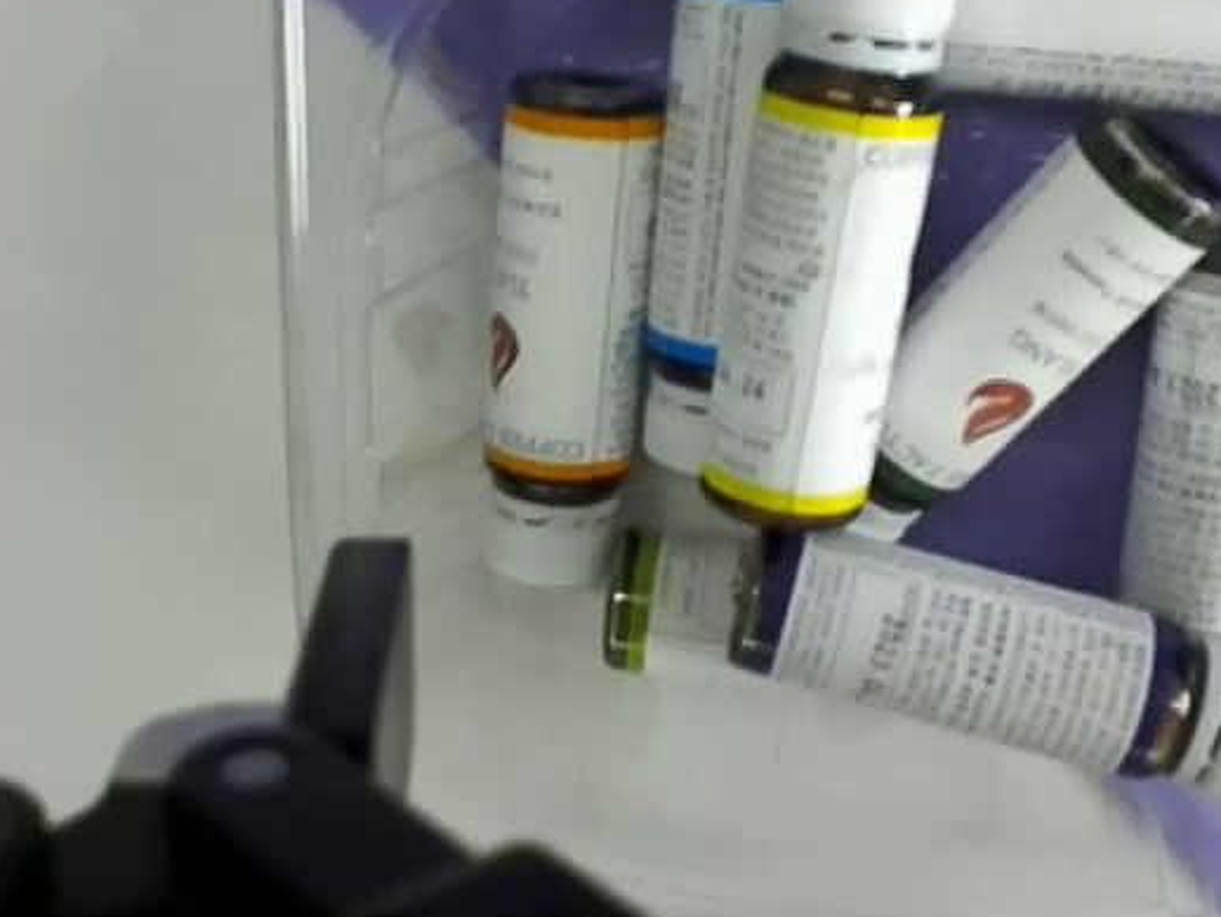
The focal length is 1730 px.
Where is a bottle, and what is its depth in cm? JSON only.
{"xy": [852, 107], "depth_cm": 20.9}
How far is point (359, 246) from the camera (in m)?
0.282
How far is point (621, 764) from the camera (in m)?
0.308
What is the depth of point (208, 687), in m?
0.320
